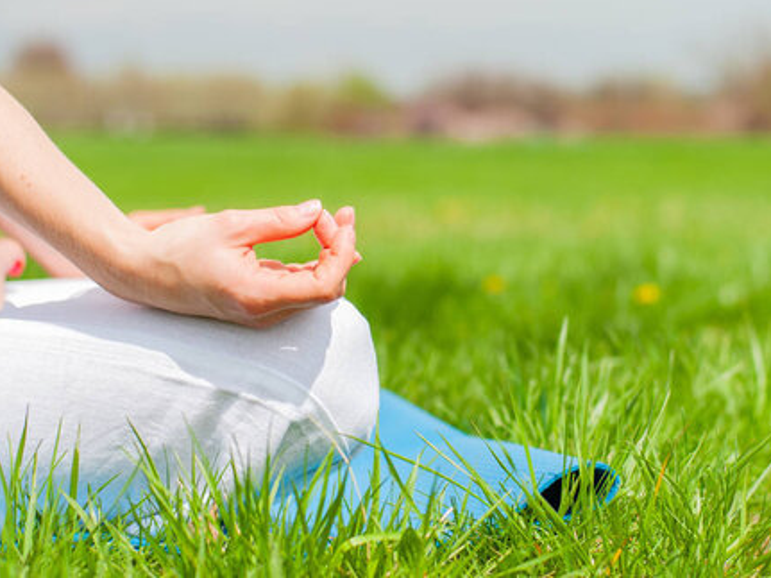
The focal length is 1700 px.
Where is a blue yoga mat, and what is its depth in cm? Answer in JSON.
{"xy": [442, 473], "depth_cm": 123.2}
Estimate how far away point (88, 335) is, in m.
1.112
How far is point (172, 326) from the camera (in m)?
1.116
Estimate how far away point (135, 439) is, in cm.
113.0
